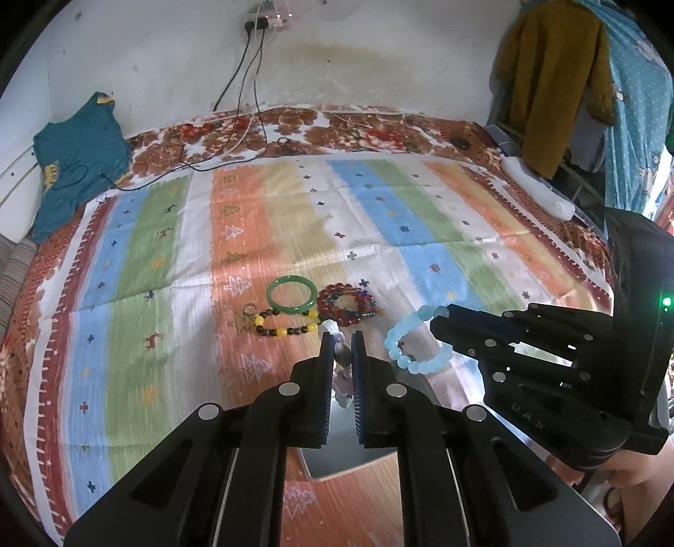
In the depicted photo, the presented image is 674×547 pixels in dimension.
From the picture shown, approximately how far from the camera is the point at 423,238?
49.9 cm

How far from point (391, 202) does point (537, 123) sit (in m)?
0.891

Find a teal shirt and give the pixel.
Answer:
(80,155)

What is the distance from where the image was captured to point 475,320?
15.4 cm

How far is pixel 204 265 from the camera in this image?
1.240 feet

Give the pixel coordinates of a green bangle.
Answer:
(292,294)

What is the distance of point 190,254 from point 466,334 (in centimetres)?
42.4

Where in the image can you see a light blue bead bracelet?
[415,344]

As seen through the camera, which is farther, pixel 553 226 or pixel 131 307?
pixel 553 226

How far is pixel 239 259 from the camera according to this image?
402mm

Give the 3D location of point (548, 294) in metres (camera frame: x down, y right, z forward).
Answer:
(0.038, 0.469, 0.449)

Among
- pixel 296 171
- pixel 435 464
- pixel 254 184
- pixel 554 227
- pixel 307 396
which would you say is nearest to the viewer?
pixel 435 464

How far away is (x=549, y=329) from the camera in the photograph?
126 mm

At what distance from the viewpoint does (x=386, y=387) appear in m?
0.081

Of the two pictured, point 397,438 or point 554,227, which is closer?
point 397,438

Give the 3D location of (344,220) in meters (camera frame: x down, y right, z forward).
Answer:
(-0.112, 0.006, 0.500)

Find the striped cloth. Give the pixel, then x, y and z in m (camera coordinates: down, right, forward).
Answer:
(379, 219), at (-0.119, 0.078, 0.520)

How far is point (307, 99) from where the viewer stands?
836mm

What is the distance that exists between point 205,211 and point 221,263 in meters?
0.163

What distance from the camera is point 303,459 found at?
0.723 feet

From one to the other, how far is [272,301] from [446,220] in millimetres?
437

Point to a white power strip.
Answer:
(279, 19)

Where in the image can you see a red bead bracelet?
[347,304]
